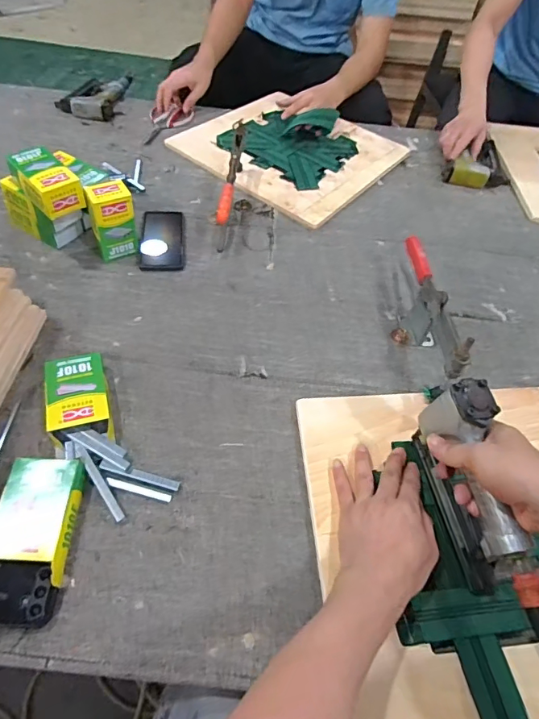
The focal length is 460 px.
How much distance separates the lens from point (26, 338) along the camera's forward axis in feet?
2.133

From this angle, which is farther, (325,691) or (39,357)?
(39,357)

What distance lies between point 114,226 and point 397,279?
0.495 metres

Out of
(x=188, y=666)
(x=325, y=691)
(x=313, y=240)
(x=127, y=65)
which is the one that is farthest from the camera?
(x=127, y=65)

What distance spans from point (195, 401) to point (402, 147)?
828 millimetres

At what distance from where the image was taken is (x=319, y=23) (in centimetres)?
128.8

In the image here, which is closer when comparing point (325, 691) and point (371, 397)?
point (325, 691)

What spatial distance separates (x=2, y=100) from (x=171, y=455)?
107.3 cm

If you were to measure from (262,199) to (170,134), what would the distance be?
33.9 centimetres

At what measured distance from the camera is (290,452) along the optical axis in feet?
1.984

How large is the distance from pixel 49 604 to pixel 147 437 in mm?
206

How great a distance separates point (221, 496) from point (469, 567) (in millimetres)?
285

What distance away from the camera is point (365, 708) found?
0.442 meters

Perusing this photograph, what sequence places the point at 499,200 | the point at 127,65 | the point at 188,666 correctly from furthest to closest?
the point at 127,65, the point at 499,200, the point at 188,666

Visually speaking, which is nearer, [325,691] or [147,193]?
[325,691]

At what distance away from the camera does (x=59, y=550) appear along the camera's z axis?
48.3 centimetres

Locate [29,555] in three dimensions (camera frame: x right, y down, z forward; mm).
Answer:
(-248, 202, 473)

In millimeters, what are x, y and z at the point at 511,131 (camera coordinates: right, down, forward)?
(609, -576, 1151)

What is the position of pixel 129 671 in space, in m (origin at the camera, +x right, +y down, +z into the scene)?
(-0.137, 0.302, 0.452)

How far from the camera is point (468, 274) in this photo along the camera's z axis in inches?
33.54

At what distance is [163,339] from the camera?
694mm

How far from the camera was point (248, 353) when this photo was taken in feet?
2.262

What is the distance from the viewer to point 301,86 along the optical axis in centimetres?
123.8
